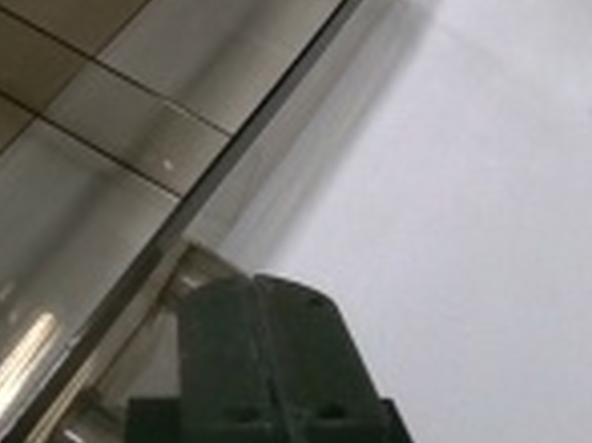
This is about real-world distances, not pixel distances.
- distance the point at x=457, y=372 to the point at x=577, y=376: 2.1 cm
- the point at x=94, y=138 distance from viewpoint: 14.4 cm
- the point at x=577, y=376 camera depth: 14.6 cm
- depth at the point at x=34, y=171: 13.7 cm
- depth of the point at x=449, y=408: 13.5 cm
